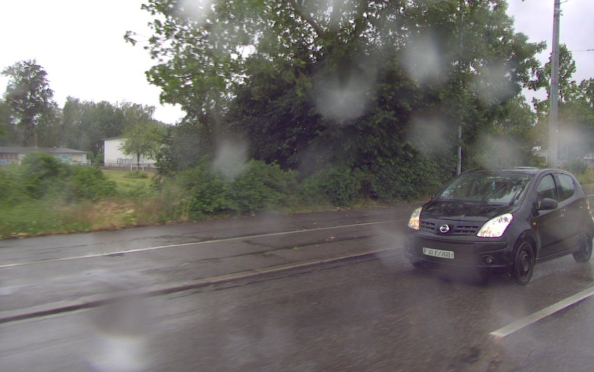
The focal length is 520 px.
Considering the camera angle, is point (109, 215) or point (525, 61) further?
point (525, 61)

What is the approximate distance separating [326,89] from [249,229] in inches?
252

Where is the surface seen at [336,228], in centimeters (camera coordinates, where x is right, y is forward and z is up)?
(82, 1090, -83)

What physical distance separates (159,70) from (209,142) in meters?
7.22

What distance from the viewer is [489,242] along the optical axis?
657 centimetres

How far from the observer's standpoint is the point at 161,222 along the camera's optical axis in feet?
34.7

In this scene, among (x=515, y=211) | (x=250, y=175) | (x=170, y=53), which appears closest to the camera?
(x=515, y=211)

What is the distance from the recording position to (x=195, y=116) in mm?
20559

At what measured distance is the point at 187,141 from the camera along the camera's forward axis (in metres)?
20.7

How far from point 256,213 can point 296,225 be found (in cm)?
150

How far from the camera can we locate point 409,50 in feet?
55.5

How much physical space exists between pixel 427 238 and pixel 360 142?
8400 mm

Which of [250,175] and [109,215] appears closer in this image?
[109,215]

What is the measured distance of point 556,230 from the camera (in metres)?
7.24

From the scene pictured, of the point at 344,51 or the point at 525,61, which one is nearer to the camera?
the point at 344,51

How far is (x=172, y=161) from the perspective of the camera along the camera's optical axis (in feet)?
59.3

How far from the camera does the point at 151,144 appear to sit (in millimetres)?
18774

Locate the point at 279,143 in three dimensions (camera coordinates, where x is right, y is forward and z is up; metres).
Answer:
(-0.60, 17.45, 1.40)

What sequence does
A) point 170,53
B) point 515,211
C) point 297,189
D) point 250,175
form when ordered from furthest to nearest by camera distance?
point 297,189 > point 250,175 > point 170,53 > point 515,211

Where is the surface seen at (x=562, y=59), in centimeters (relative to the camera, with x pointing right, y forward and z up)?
(1697, 3417, 781)

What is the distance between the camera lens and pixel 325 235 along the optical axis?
32.9 ft

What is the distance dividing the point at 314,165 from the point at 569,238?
32.7ft

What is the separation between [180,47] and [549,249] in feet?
27.1
